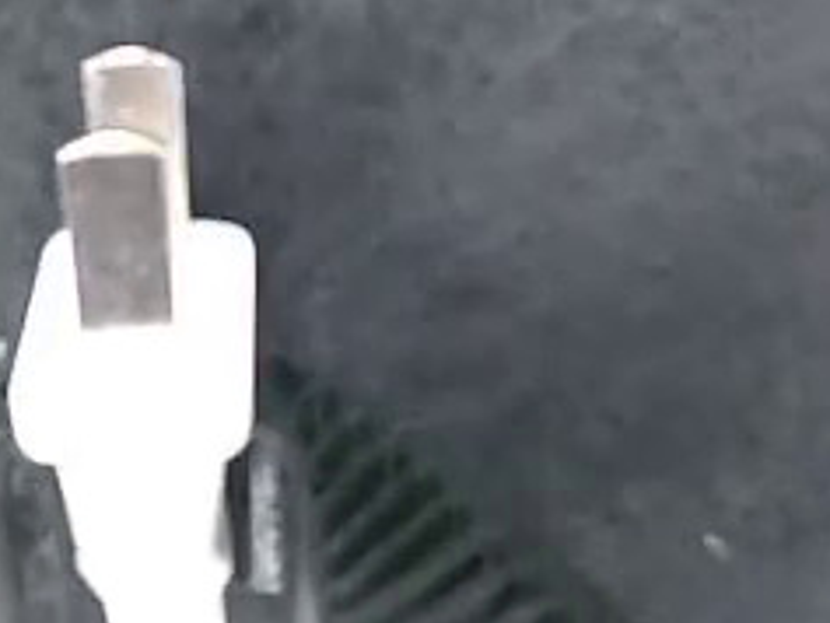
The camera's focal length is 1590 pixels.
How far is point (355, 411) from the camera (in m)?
0.12
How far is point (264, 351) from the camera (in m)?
0.12
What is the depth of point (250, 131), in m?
0.12
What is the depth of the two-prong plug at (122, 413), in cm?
10.6
